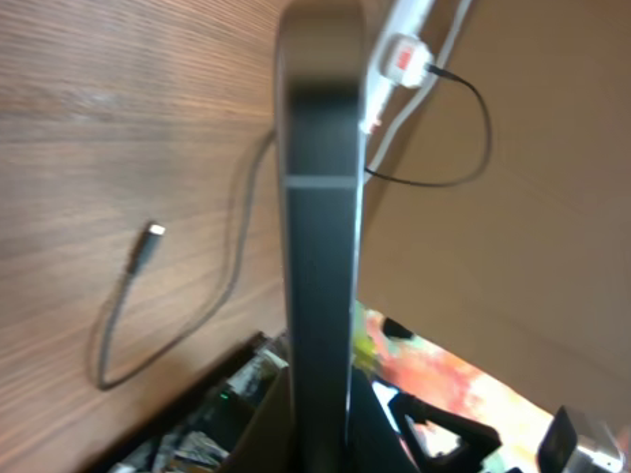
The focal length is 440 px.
What is the distance between the camera and pixel column 90, row 394?
Answer:
around 0.358 meters
Could you check which is nearer to the camera, pixel column 91, row 62 or pixel column 596, row 89?
Answer:
pixel column 91, row 62
I'm checking: pixel column 303, row 423 further than 0.031 meters from the camera? (Y/N)
Answer:
Y
Estimate the true distance between pixel column 90, row 394 and pixel column 558, row 192.
Answer:
around 0.823 meters
Please tell me the depth of pixel column 188, row 172 as seen from the camera.
Answer:
around 0.321 meters
